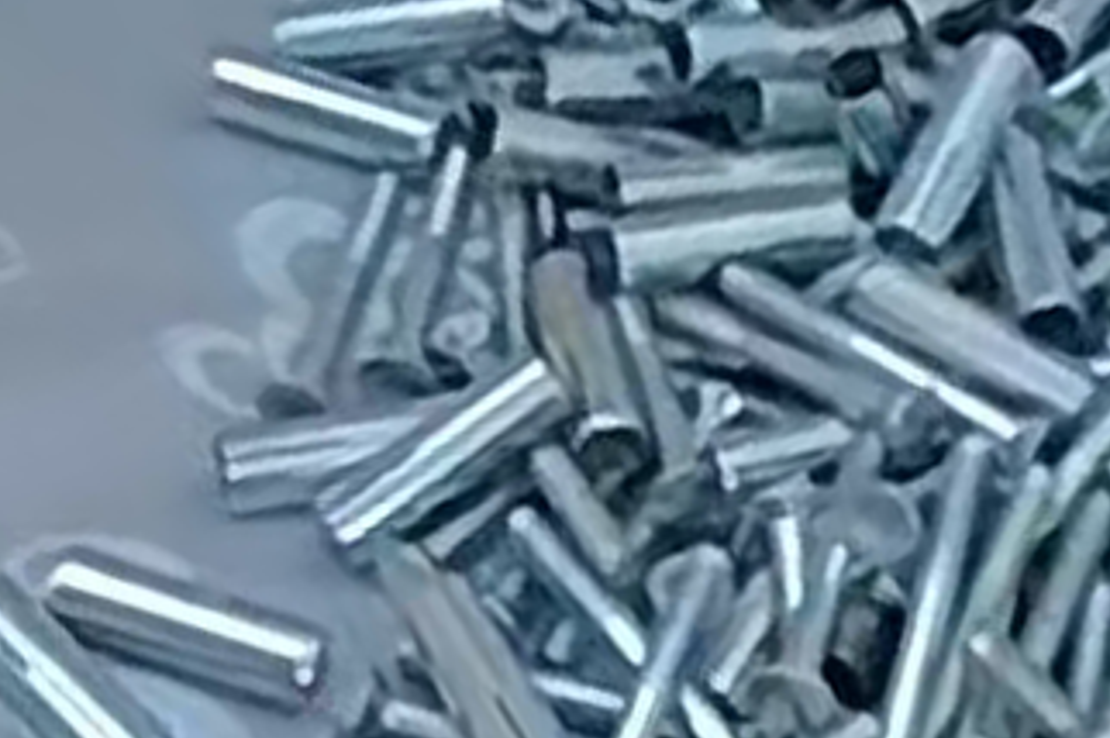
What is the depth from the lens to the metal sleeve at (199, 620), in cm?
37.3
